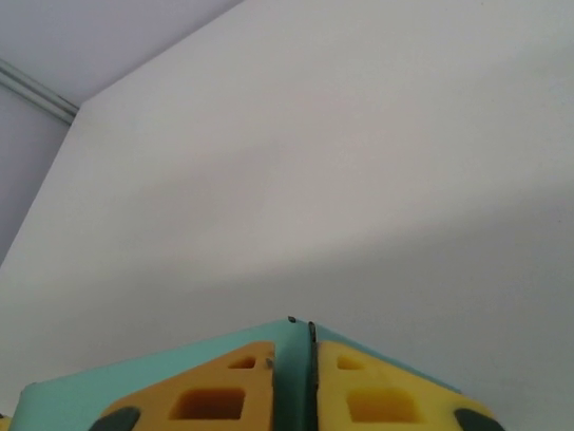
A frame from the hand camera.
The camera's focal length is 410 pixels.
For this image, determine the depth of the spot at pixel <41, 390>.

Roughly 16.8 cm.

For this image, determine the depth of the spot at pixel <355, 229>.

Roughly 23.2 cm.

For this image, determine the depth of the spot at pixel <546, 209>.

Roughly 17.1 cm.

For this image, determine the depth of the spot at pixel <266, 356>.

Roughly 8.4 cm.

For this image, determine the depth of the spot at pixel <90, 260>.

Roughly 43.7 cm.

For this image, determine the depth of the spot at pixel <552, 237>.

Roughly 16.5 cm.

